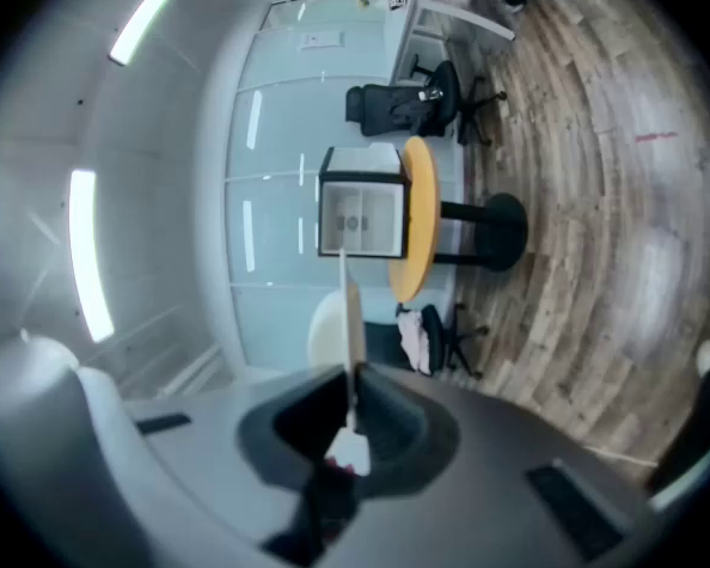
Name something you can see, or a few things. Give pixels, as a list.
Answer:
- plate (350, 317)

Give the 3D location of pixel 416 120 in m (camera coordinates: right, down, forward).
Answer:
(0.415, -1.079, 0.906)

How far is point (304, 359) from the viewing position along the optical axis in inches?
74.04

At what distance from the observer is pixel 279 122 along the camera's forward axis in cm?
123.9

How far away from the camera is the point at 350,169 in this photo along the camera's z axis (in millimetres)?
798

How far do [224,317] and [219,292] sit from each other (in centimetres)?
29.9

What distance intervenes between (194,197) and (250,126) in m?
0.957

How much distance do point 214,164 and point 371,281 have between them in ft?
6.547

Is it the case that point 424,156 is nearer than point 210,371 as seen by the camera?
Yes

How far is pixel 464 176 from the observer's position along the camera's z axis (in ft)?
4.468

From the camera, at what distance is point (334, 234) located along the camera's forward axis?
3.534ft

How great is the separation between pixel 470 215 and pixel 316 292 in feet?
4.471

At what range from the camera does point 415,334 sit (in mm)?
1356

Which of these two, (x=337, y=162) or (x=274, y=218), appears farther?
(x=274, y=218)

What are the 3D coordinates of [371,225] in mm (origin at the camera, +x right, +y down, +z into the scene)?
(99, -356, 1060)

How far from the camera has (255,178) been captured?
1.387 m

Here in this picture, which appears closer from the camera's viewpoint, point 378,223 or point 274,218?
point 378,223

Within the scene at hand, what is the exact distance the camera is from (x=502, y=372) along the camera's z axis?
93.3cm
